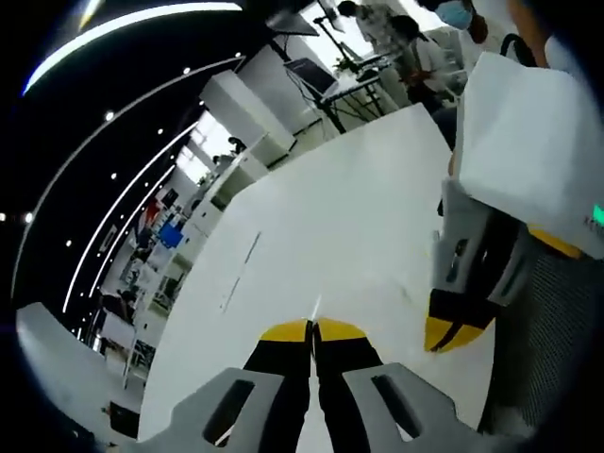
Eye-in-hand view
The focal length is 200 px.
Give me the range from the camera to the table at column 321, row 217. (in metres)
0.47
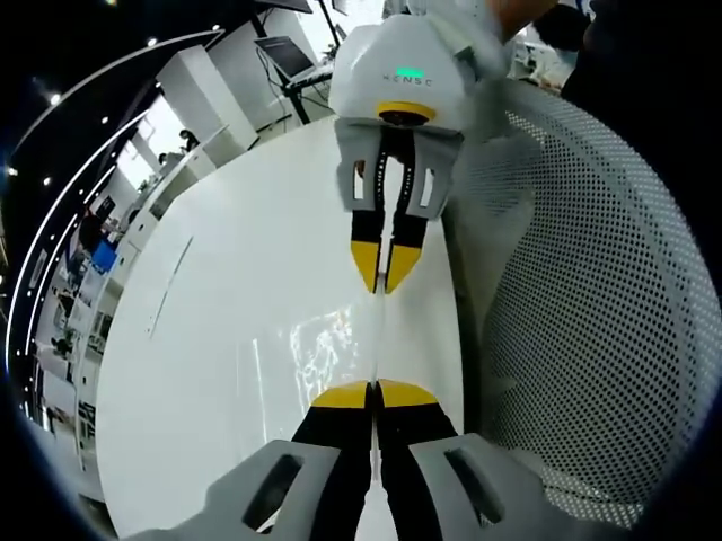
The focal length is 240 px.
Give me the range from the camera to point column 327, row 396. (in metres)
0.09
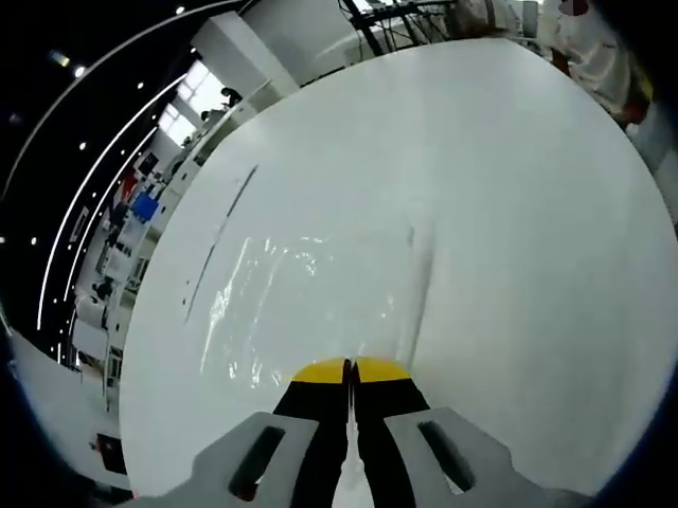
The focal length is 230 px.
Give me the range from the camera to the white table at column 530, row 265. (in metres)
0.10
